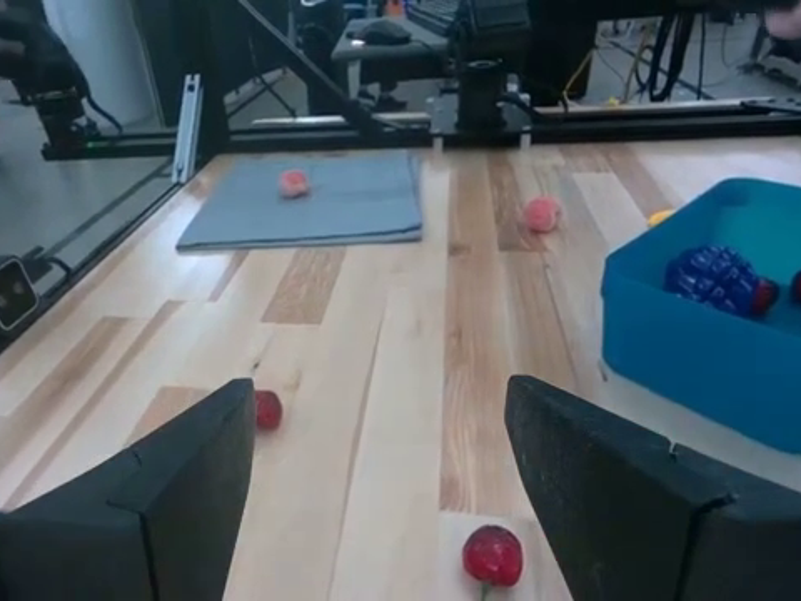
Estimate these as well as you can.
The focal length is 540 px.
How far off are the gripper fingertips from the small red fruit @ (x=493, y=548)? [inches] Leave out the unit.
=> 5.6
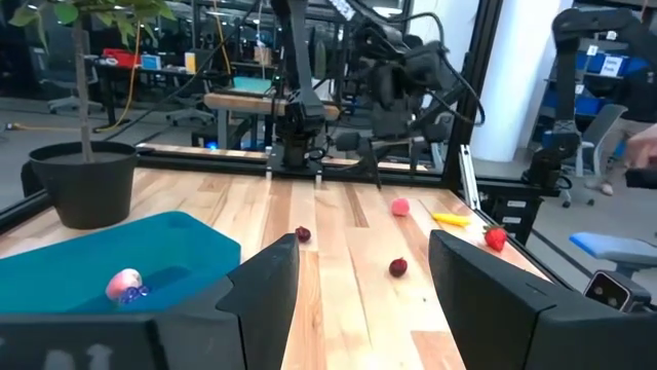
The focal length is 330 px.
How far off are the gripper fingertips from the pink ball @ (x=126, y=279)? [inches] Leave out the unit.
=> 12.3
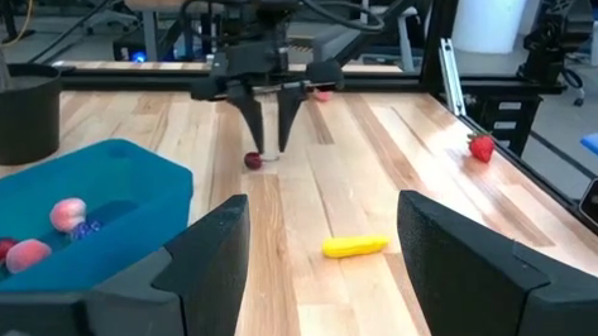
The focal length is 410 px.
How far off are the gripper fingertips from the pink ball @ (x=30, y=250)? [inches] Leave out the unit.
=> 12.3
